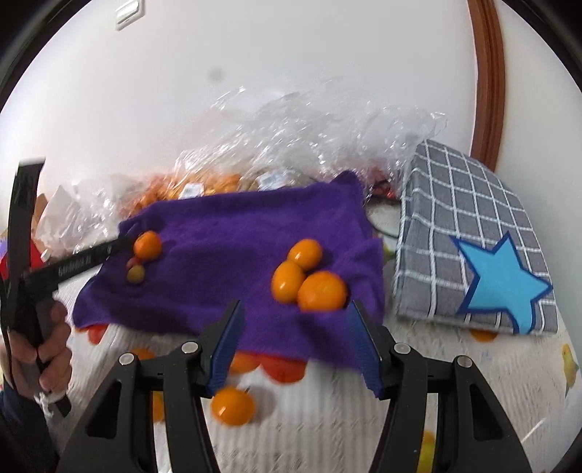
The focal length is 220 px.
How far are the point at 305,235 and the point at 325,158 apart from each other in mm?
145

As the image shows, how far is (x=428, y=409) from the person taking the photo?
119 mm

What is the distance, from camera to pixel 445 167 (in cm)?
28.3

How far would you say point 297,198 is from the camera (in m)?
0.322

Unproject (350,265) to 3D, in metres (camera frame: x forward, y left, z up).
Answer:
(0.193, -0.048, -0.016)

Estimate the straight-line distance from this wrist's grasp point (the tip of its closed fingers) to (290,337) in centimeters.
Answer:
4.6

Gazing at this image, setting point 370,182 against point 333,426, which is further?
point 370,182

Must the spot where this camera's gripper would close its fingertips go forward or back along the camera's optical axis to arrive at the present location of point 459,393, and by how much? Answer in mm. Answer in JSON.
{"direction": "back", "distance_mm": 83}

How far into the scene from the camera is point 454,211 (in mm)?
248

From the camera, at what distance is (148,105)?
0.353 m

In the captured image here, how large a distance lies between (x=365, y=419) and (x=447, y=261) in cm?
17.9

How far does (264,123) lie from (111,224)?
1.215 feet

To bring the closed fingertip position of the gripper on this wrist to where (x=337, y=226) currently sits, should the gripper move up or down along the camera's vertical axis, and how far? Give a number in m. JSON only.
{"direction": "up", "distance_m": 0.061}

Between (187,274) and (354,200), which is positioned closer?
(187,274)

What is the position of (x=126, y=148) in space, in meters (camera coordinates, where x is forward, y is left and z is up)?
(0.413, 0.439, 0.256)

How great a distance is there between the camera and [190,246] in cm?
28.8

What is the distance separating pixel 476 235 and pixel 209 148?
0.476 m

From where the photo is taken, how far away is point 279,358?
0.559 feet

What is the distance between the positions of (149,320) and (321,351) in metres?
0.168

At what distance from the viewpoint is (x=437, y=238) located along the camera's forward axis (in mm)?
232

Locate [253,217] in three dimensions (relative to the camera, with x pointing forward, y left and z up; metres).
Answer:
(0.329, 0.062, 0.045)

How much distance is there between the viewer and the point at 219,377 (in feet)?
0.223

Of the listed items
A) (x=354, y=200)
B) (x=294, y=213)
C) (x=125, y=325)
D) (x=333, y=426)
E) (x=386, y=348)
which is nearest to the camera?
(x=386, y=348)

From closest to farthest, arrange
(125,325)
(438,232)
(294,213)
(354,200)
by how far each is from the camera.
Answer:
1. (125,325)
2. (438,232)
3. (354,200)
4. (294,213)

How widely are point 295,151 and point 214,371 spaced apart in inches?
13.86

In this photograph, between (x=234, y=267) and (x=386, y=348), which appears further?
(x=234, y=267)

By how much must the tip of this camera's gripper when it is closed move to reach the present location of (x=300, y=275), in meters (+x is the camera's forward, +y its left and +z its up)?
(0.076, -0.004, 0.010)
